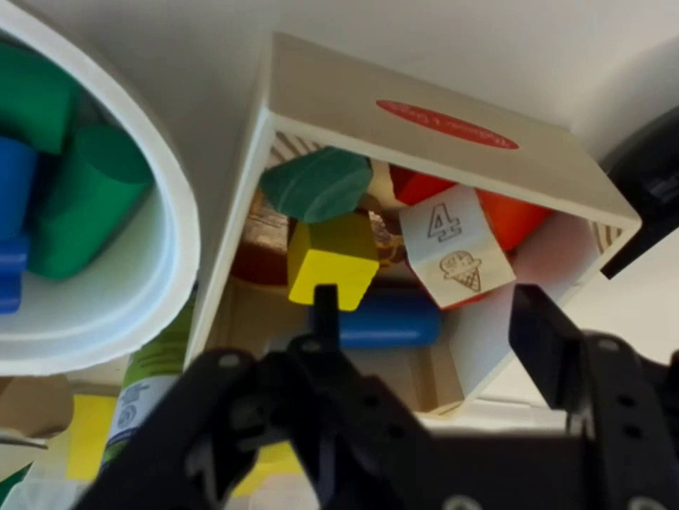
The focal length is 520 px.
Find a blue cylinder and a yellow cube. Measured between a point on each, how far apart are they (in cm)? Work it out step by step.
Blue cylinder: at (393, 319), depth ≈ 23.4 cm
Yellow cube: at (332, 272), depth ≈ 19.4 cm
Offset in the image plane ≈ 3.6 cm
Depth offset = 23.4 - 19.4 = 4.0 cm
Total distance = √(offset in the image plane² + depth offset²) = √(3.6² + 4.0²) = 5.4 cm
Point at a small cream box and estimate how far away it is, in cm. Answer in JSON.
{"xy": [325, 92], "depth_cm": 15.4}
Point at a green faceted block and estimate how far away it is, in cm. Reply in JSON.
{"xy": [317, 185], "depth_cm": 17.0}
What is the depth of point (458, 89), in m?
0.197
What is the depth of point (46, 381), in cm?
22.6
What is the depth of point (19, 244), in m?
0.170
